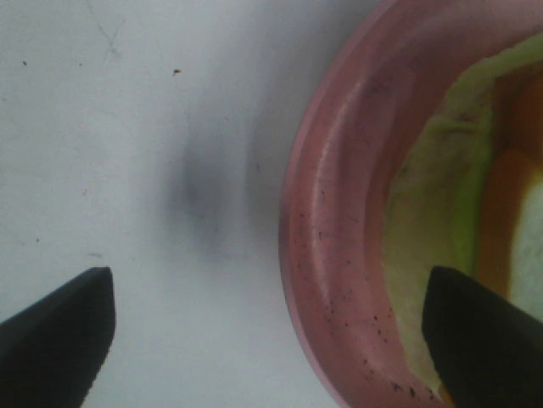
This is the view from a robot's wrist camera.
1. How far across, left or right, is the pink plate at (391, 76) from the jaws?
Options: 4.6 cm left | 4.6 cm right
4.6 cm right
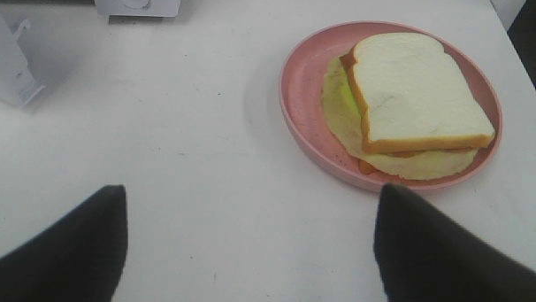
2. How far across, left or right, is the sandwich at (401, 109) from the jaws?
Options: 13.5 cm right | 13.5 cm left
13.5 cm right
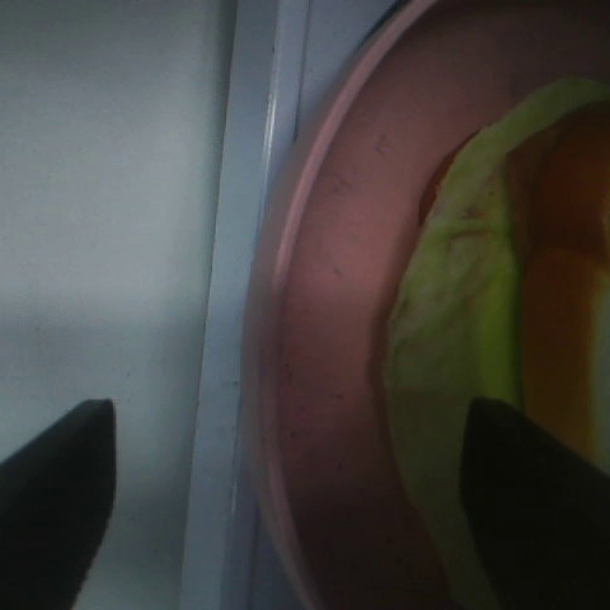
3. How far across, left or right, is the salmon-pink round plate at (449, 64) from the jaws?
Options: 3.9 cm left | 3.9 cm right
3.9 cm right
